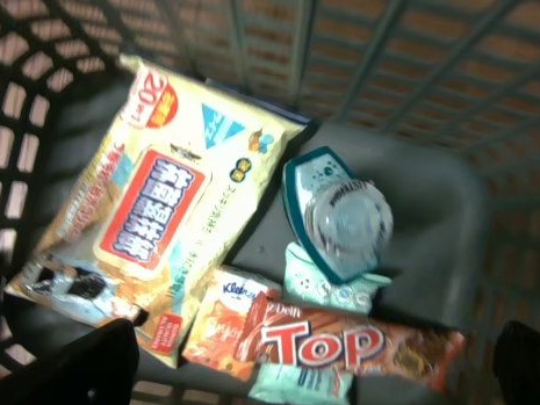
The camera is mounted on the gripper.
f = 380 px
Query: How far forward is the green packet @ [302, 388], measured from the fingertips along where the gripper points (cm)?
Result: 12.4
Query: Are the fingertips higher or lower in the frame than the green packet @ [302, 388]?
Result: higher
